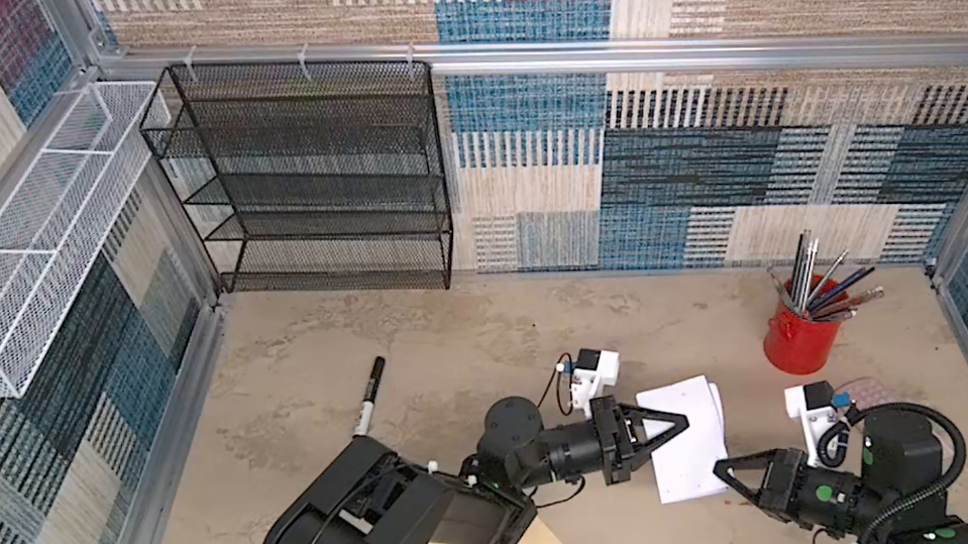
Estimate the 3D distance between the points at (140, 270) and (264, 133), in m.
0.259
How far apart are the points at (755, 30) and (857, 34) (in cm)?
12.8
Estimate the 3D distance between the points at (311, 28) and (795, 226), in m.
0.758
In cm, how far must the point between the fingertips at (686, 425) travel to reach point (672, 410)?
2.2
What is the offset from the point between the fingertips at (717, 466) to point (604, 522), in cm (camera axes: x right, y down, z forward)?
-11.5, 8.8, 12.1
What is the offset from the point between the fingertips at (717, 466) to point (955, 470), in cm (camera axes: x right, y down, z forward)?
17.0, -2.2, -16.9
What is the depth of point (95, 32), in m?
0.917
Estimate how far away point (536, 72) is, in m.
0.989
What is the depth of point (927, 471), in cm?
65.9
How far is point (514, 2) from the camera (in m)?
0.918
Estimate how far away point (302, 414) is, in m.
1.072
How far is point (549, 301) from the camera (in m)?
1.200
